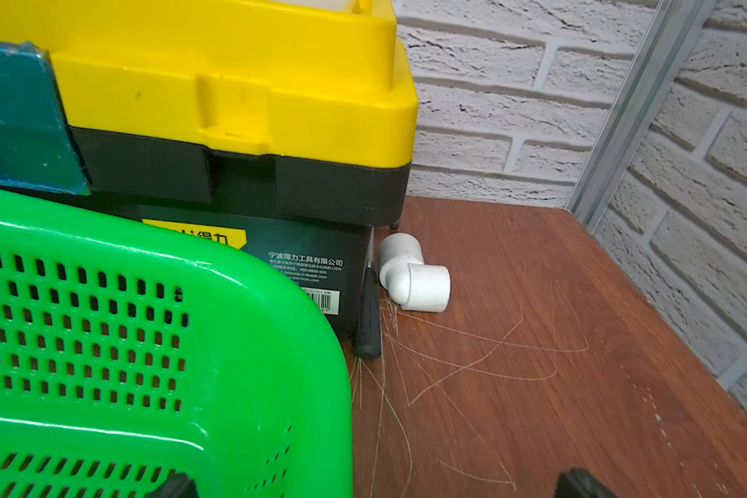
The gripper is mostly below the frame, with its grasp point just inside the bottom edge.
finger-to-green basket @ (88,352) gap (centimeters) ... 15.1
